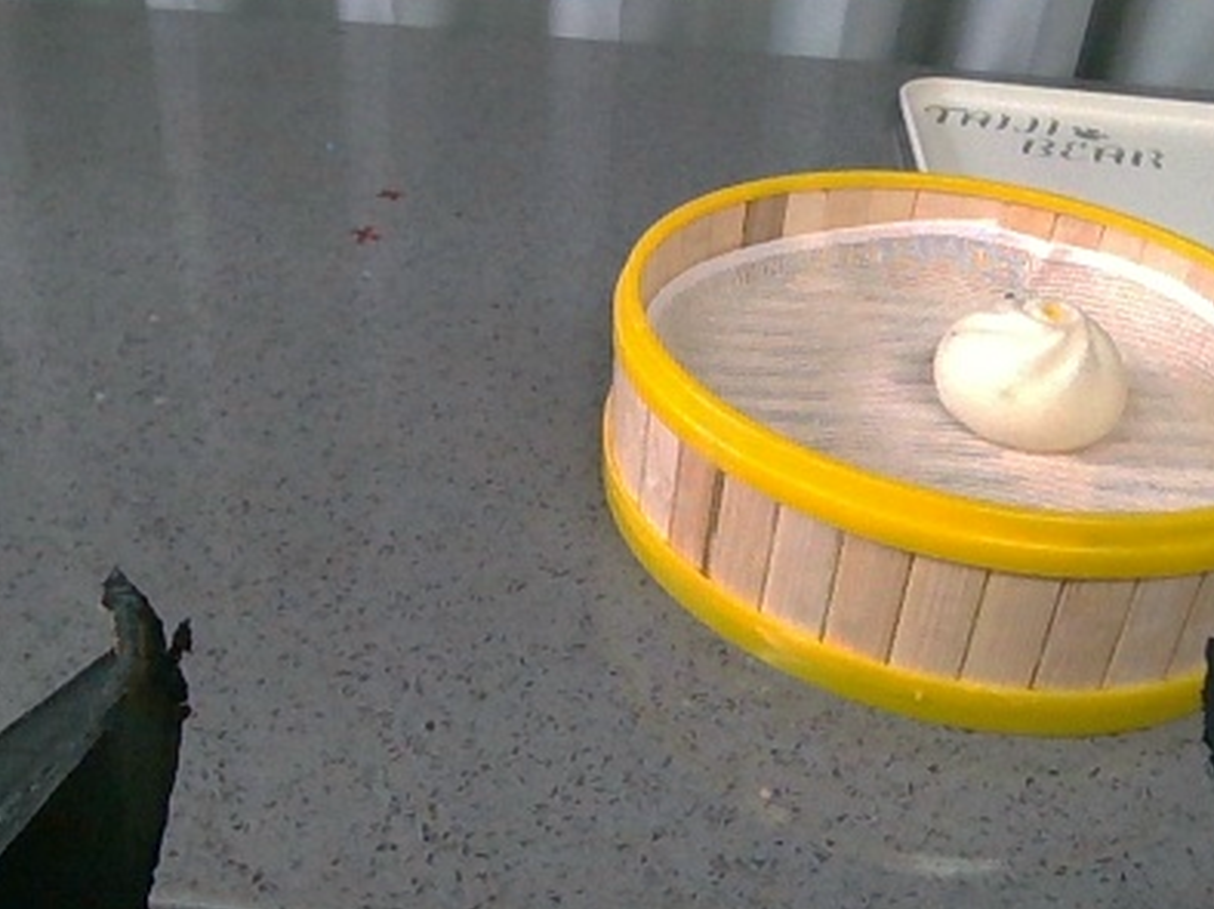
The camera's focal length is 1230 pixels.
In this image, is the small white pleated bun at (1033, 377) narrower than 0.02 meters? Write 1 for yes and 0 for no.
0
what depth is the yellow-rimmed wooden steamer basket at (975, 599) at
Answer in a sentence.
The range from the camera to the yellow-rimmed wooden steamer basket at (975, 599) is 30.0 centimeters.
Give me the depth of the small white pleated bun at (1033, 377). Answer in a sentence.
The estimated depth of the small white pleated bun at (1033, 377) from the camera is 36.9 centimeters.
